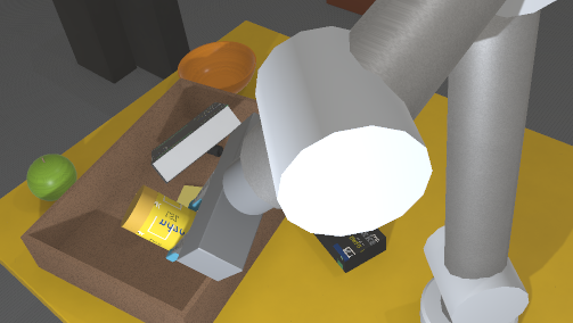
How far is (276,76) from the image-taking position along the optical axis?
0.396 meters

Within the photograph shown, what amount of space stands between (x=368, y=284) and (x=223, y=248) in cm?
46.5

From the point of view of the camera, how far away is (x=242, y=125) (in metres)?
0.550

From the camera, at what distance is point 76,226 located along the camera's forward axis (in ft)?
3.365

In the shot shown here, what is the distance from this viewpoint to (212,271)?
508 millimetres

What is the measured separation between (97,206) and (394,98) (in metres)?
0.786

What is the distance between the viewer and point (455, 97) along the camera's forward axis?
563 mm

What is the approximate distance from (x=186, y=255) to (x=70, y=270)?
488 millimetres

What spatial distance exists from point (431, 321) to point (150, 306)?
1.176 feet

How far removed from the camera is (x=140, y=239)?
3.285 feet

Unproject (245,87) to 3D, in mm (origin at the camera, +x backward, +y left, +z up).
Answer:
(-1244, 81, 146)

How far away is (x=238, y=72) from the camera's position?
1.266m

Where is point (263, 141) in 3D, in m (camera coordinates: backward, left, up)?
(-0.415, 0.015, 0.013)

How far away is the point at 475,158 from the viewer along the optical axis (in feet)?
1.951

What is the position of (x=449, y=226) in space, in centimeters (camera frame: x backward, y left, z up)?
(-69.9, -17.4, -7.0)

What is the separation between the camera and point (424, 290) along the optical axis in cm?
85.6
